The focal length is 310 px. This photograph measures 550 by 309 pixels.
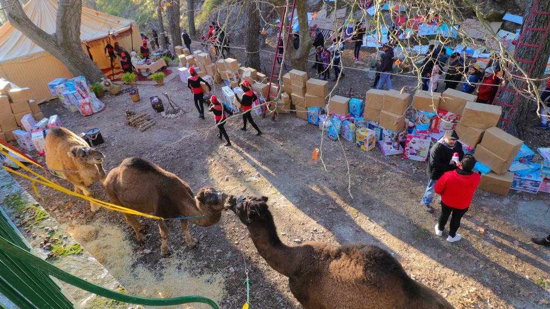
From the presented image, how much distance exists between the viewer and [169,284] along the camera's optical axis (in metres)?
5.40

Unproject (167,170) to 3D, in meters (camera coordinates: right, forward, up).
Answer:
(-3.00, 8.56, -0.44)

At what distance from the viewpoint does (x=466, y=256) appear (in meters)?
5.41

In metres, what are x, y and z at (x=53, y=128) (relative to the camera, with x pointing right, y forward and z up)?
(-5.23, 7.27, 0.62)

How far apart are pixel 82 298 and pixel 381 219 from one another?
5364 mm

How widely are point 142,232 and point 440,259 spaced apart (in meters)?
5.89

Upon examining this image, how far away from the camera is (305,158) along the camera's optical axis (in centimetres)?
843

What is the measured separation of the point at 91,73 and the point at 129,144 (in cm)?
655

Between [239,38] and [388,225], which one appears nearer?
[388,225]

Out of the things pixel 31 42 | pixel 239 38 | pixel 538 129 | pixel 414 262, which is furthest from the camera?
pixel 239 38

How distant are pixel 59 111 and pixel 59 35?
3.34 m

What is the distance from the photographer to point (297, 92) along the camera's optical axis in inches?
399

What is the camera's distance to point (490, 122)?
261 inches

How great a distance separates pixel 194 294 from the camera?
5133 millimetres

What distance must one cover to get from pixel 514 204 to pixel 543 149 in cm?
146

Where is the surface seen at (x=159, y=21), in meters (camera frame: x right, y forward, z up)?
(-7.43, 19.84, 8.59)

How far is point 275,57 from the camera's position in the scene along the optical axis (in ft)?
31.5

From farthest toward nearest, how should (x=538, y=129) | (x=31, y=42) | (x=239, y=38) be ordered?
(x=239, y=38) > (x=31, y=42) > (x=538, y=129)

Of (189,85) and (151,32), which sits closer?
(189,85)

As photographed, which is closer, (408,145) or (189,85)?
(408,145)

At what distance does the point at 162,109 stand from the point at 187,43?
25.4 feet

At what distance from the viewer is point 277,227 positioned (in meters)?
6.36

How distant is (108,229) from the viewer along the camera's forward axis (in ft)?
22.0
